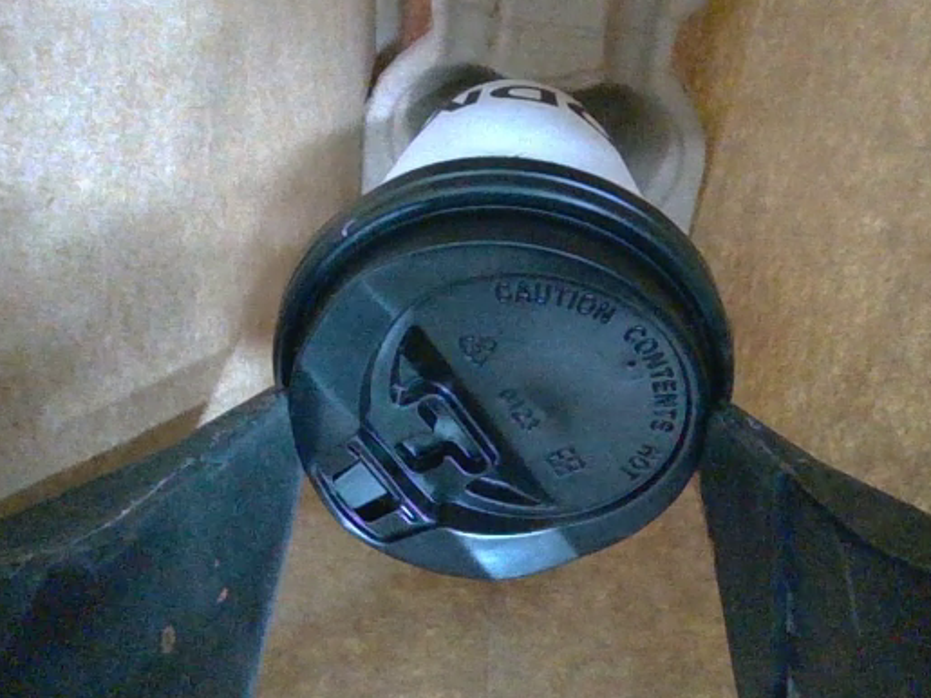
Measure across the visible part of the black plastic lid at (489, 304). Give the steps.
Physical size ~ 7.7 cm
Edge pixels: (451, 163), (559, 563)
Size in the image = sqrt((559 - 451)**2 + (563 - 163)**2) = 414 px
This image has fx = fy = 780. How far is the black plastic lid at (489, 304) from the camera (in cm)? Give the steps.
Distance = focal length * physical size / size in the image = 780 * 7.7 / 414 = 14.5 cm
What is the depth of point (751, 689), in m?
0.109
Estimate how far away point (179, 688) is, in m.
0.095
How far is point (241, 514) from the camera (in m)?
0.114
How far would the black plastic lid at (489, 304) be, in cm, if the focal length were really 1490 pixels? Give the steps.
Distance = focal length * physical size / size in the image = 1490 * 7.7 / 414 = 27.7 cm
